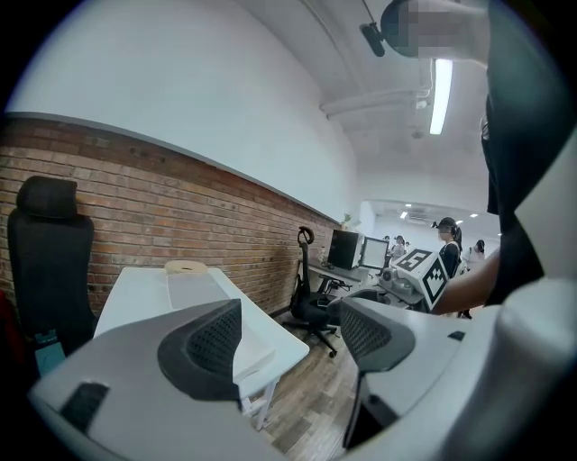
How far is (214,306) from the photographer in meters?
0.07

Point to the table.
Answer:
[135,289]

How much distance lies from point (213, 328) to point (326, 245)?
8.092 feet

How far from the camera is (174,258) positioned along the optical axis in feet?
2.28

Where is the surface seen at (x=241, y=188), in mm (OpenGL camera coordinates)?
(-390, 336, -1007)

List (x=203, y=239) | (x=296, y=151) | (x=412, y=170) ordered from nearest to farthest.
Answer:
(x=203, y=239)
(x=296, y=151)
(x=412, y=170)

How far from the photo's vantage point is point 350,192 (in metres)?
2.65

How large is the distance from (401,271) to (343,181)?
7.944ft

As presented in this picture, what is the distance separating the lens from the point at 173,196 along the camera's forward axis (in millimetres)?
654

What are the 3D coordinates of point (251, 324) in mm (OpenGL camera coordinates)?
(-143, -345, -434)

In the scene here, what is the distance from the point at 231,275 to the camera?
1.04 metres

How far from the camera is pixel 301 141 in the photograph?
1.27 m

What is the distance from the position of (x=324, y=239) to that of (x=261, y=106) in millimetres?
1999

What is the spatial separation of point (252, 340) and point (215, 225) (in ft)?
2.58

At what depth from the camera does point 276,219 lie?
53.23 inches

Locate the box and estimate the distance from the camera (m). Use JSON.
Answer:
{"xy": [254, 347], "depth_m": 0.311}

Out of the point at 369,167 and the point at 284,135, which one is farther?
the point at 369,167

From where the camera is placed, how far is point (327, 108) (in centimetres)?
145.2

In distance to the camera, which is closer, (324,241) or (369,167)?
(324,241)
